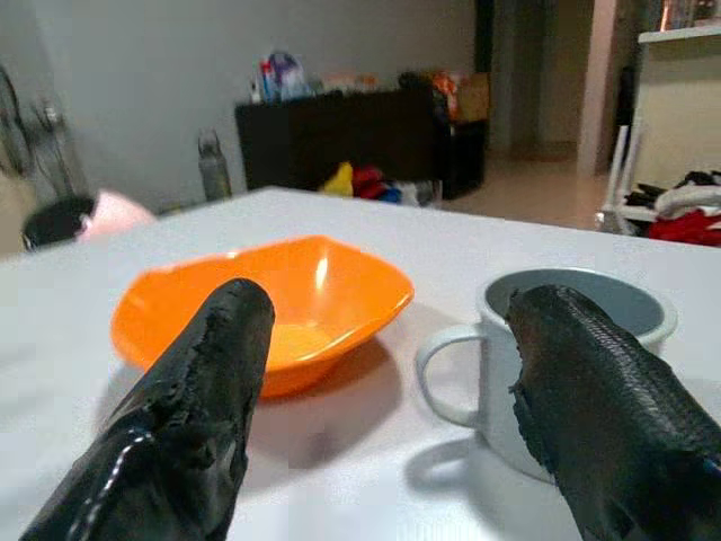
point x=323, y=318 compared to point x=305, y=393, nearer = point x=305, y=393
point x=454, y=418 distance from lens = 23.6 centimeters
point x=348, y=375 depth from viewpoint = 29.5 centimeters
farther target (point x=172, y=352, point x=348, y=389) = point x=348, y=389
